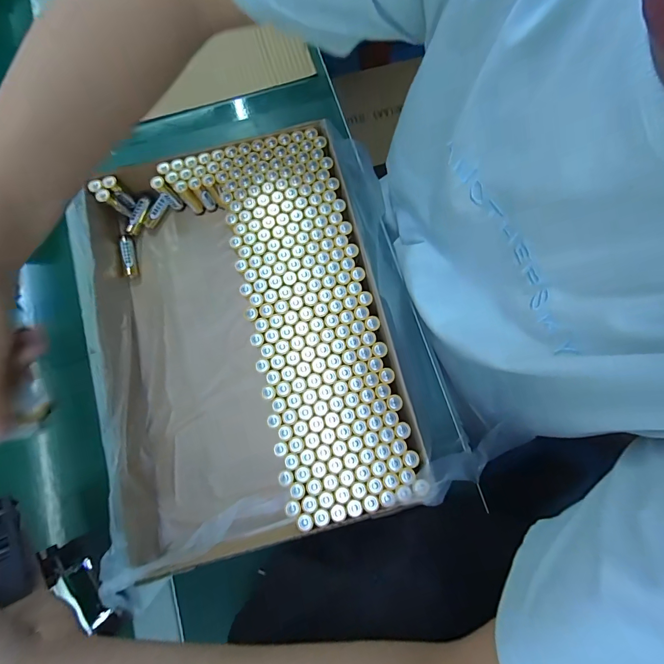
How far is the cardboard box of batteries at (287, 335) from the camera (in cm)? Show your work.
Endpoints: (159, 163), (270, 543)
Actual span ≈ 38.2 cm
Span in the image = √((270 − 159)² + (543 − 163)²) = 396 px
Focal length ≈ 380 px
Distance = focal length × actual span / span in the image = 380 × 38.2 / 396 = 36.7 cm
